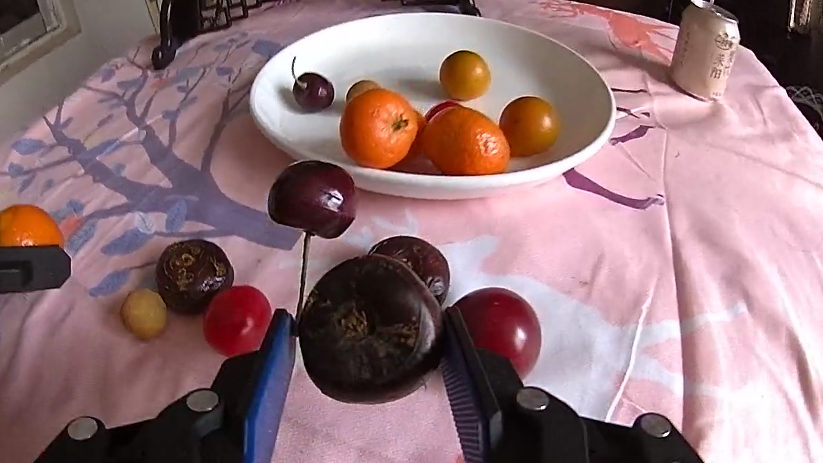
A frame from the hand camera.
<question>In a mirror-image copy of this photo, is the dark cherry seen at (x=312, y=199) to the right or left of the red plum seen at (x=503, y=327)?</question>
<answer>right</answer>
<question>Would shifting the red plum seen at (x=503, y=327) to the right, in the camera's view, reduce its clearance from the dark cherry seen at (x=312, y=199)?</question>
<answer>no</answer>
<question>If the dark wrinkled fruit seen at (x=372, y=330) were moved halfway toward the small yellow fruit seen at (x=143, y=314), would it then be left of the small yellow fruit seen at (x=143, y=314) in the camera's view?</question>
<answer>no</answer>
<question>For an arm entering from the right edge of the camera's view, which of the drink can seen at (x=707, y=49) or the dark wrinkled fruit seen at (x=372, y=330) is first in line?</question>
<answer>the drink can</answer>
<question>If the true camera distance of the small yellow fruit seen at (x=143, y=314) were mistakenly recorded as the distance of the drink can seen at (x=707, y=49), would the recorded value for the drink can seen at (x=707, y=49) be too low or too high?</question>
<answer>too low</answer>
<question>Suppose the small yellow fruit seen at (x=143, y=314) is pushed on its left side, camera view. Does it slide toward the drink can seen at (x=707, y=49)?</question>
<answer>yes</answer>
